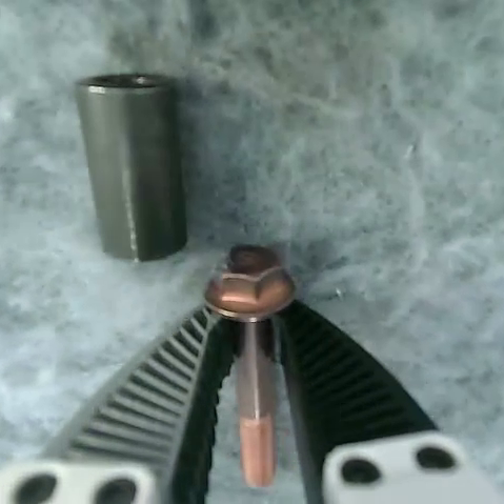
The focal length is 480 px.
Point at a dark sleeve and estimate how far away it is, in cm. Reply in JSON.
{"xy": [134, 166], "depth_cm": 8.5}
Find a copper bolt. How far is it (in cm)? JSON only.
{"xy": [250, 367], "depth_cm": 11.6}
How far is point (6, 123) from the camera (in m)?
0.095
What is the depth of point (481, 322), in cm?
11.6
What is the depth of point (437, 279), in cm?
11.1
